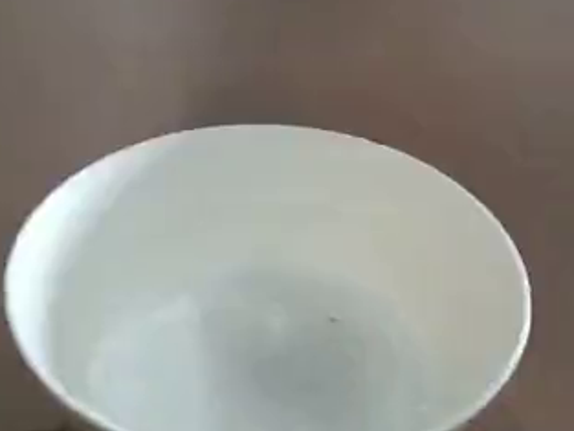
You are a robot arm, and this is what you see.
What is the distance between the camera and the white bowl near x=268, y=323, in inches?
7.6 inches
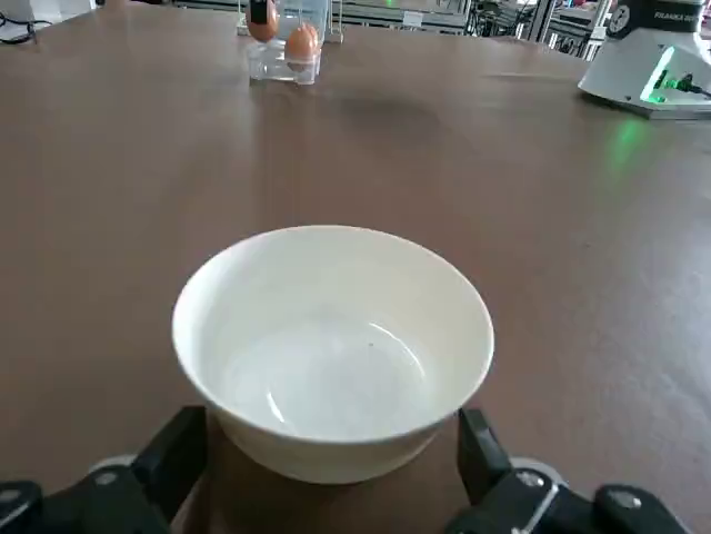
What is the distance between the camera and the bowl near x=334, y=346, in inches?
7.7 inches
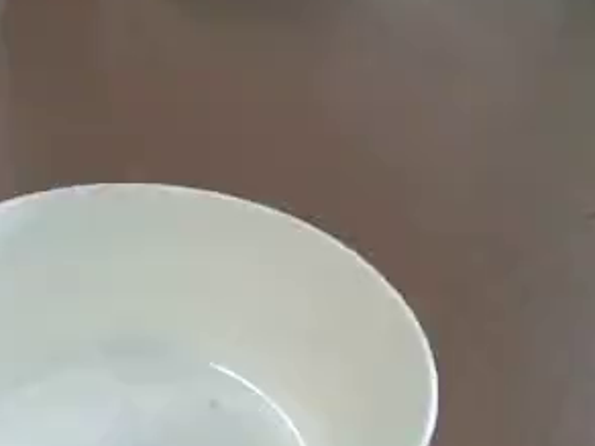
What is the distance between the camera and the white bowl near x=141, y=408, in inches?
7.3 inches
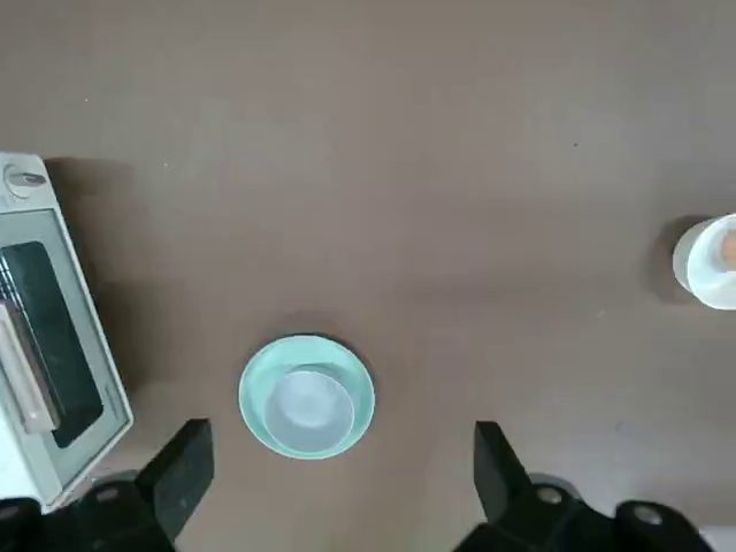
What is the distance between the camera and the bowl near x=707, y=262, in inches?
22.1 inches
